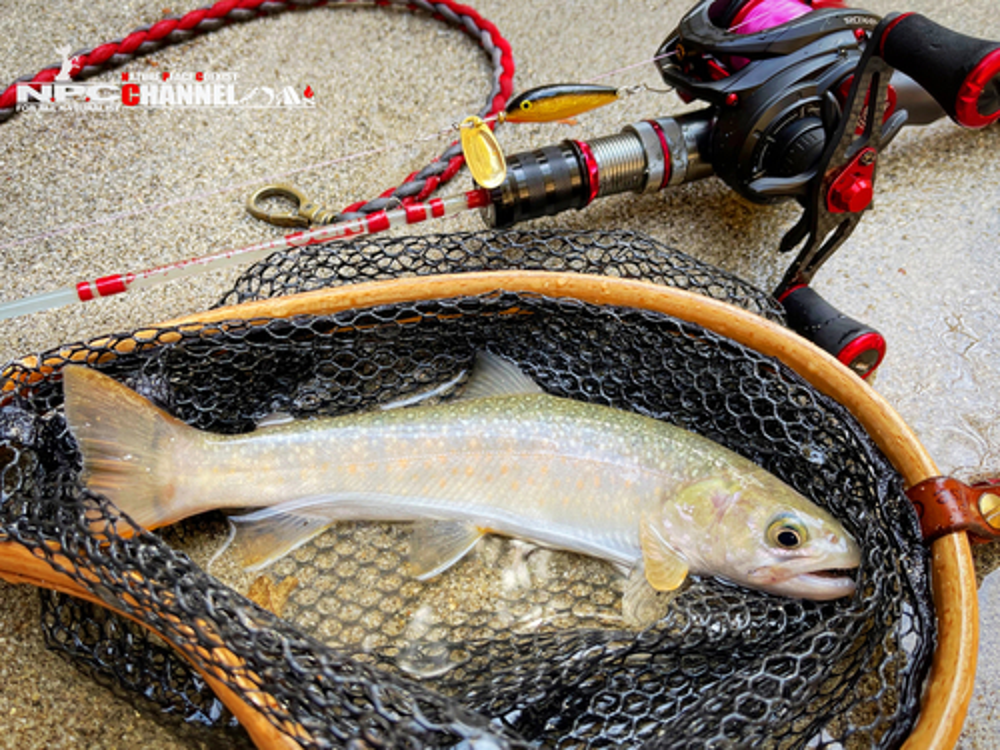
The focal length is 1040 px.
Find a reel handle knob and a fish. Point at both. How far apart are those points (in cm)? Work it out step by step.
Reel handle knob: pixel (833, 331), depth: about 34.5 cm
Fish: pixel (473, 485), depth: about 31.7 cm
Gap in the image plane: about 12.8 cm
Depth gap = 34.5 - 31.7 = 2.8 cm
Total distance = sqrt(gap in the image plane^2 + depth gap^2) = sqrt(12.8^2 + 2.8^2) = 13.1 cm
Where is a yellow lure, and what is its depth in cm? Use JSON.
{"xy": [559, 103], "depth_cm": 35.7}
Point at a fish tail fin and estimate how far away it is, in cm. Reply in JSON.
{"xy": [127, 447], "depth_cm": 29.4}
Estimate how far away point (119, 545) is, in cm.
27.3
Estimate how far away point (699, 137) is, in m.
0.385
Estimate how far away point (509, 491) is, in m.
0.316
